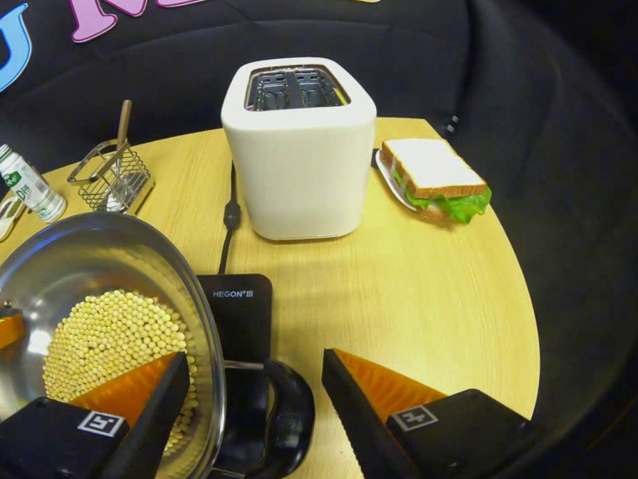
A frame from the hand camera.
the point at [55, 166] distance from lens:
19 in
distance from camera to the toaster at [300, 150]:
8 in
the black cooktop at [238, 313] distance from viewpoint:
8 in
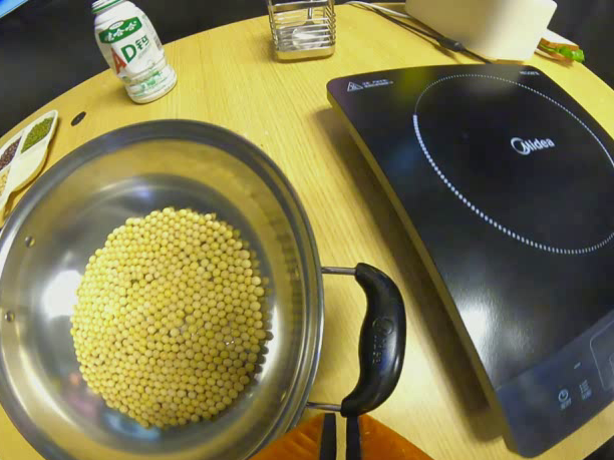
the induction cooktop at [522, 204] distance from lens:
7 in
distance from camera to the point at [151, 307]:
8 in
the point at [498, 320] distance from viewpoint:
6 in
